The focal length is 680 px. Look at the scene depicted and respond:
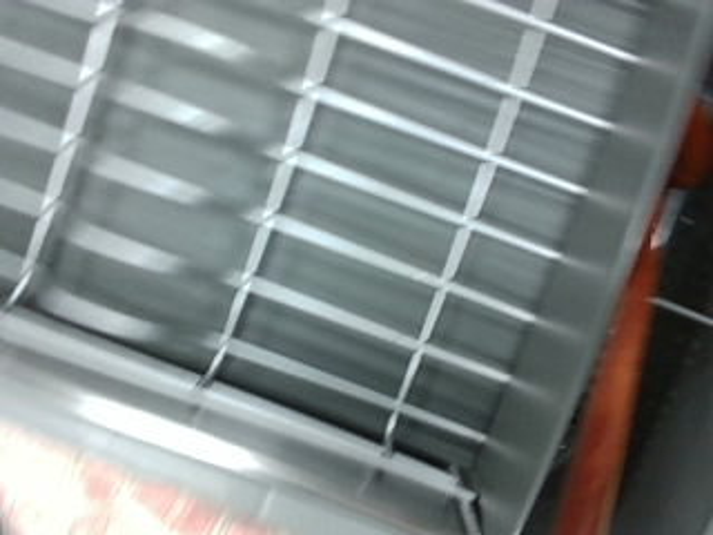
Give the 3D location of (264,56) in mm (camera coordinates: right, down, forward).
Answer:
(-48, -96, 313)

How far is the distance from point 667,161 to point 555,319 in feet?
0.27

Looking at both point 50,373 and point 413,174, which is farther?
point 413,174

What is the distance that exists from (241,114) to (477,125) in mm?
109

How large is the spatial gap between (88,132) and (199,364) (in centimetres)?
11.8

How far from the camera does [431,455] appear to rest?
324mm

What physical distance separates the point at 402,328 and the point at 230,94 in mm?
135

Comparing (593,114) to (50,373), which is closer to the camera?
(50,373)

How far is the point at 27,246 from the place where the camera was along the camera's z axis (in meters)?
0.32

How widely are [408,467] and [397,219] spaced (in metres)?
0.11

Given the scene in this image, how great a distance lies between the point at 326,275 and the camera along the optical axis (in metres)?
0.32

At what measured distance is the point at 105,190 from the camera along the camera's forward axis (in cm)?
31.9

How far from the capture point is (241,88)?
31.5cm

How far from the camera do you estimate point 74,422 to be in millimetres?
242

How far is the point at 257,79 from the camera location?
315 millimetres

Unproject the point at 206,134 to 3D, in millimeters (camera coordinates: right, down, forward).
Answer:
(-75, -61, 317)

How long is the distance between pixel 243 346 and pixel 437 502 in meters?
0.11

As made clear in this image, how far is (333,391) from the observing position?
0.32m

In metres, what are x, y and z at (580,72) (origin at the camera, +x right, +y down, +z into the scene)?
(0.095, -0.086, 0.306)

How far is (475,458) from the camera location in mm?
320

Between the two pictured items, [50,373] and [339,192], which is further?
[339,192]
